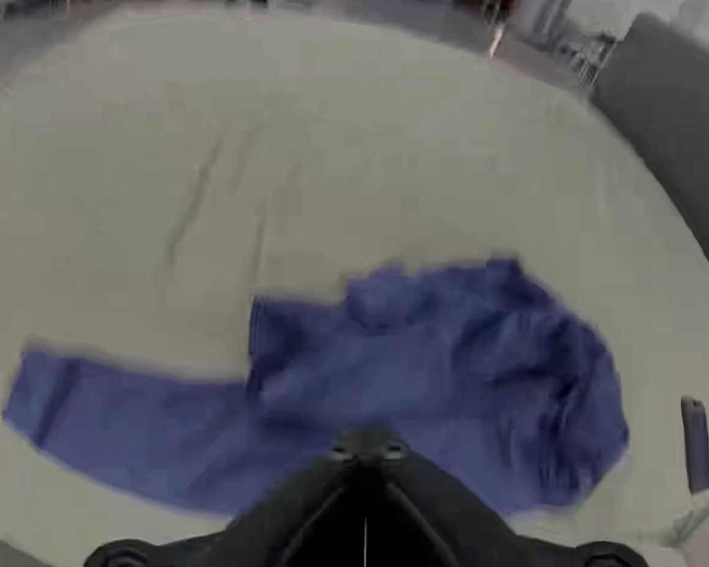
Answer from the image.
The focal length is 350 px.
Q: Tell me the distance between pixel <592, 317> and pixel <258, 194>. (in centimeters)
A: About 41.3 centimeters
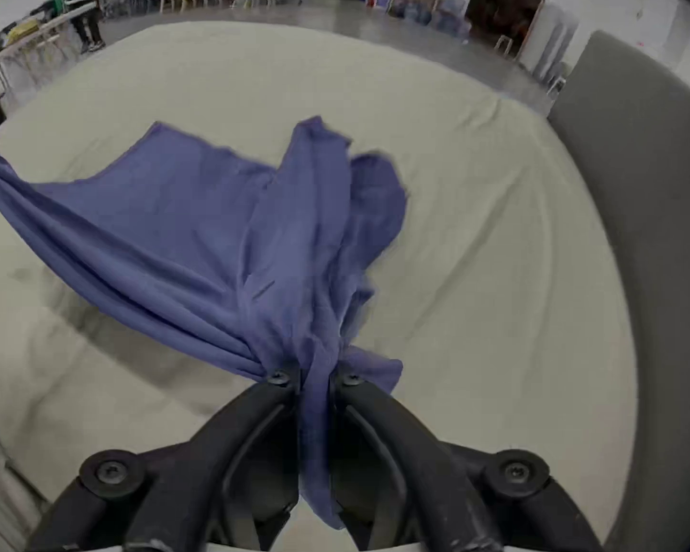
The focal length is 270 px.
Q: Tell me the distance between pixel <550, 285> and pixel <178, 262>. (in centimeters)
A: About 53.5 centimeters
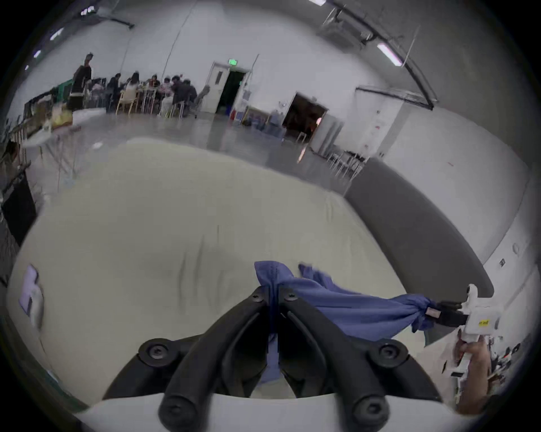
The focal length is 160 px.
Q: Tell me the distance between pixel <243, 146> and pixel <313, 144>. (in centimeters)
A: About 432.4 centimeters
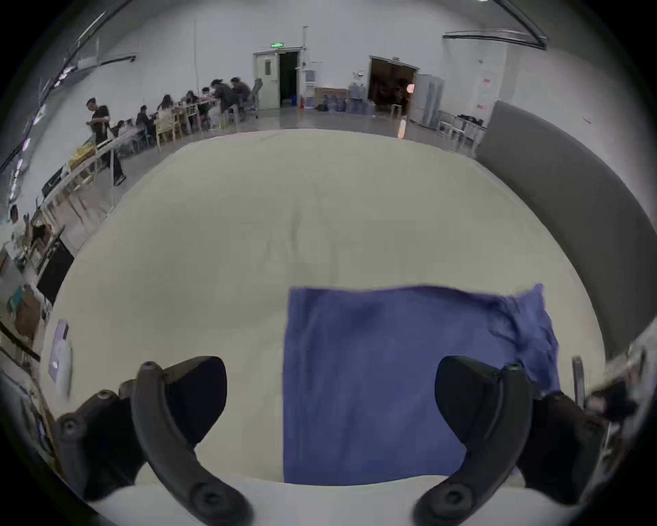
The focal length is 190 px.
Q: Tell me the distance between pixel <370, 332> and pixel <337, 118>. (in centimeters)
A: About 488.6 centimeters
